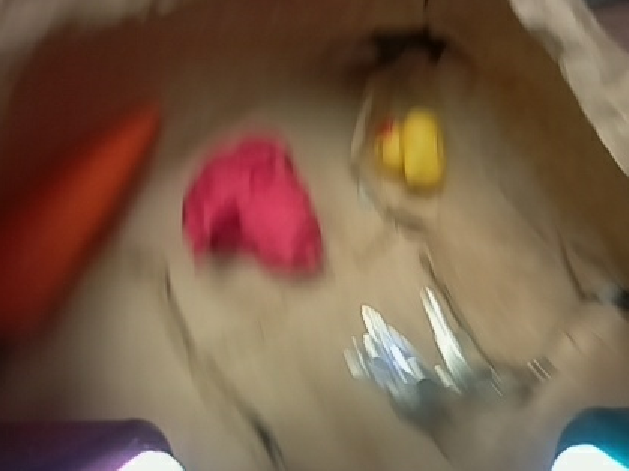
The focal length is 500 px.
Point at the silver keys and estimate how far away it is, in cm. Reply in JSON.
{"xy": [413, 353], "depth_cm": 21.7}
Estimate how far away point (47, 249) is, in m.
0.176
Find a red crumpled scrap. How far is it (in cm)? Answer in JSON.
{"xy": [252, 206], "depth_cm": 17.7}
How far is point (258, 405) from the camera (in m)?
0.200
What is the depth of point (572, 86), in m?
0.136
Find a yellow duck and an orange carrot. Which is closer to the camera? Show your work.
Yellow duck: pixel (409, 149), depth ≈ 20.9 cm
Orange carrot: pixel (45, 236), depth ≈ 17.5 cm
Comparison: 17.5 < 20.9
Closer: orange carrot
